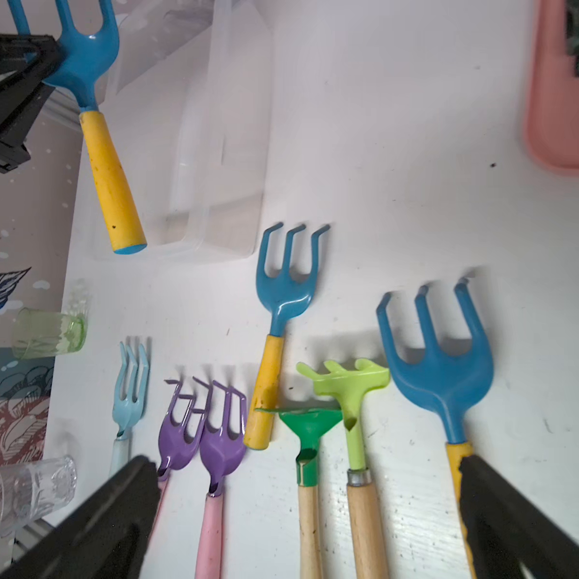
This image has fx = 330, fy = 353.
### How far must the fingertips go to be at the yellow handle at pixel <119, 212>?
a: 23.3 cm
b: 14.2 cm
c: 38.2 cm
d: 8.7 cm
a

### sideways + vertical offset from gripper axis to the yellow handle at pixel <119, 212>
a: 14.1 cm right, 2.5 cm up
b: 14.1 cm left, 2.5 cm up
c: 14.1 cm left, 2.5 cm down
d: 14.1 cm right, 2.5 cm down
b

